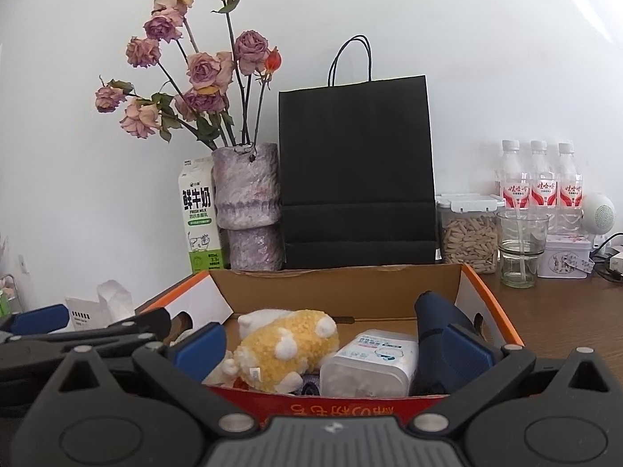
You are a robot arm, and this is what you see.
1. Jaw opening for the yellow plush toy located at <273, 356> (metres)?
About 0.053 metres.
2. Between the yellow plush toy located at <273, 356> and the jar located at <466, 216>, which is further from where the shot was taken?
The jar.
